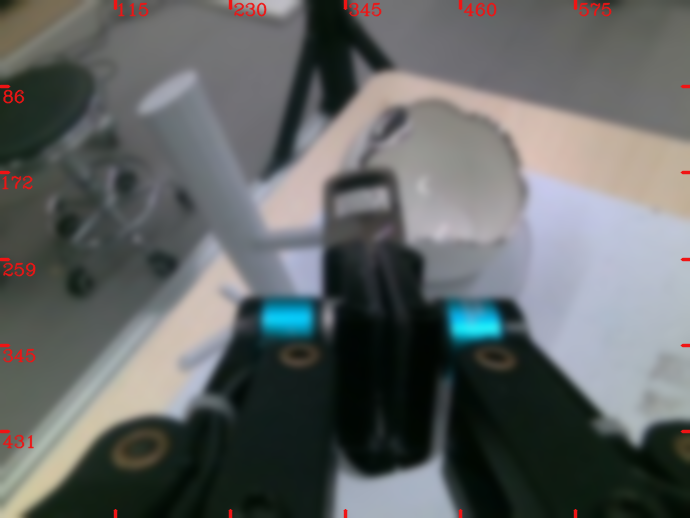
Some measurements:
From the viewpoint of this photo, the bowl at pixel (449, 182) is 0.4 m away.
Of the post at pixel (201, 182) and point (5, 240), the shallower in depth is the post at pixel (201, 182).
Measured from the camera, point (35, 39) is 2.1 m away.
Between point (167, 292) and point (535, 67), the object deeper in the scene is point (535, 67).
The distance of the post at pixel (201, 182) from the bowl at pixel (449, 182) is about 0.3 m.
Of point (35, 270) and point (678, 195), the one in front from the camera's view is point (678, 195).
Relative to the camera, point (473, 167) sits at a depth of 0.4 m.
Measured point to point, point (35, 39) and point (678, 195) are 2.6 m apart.
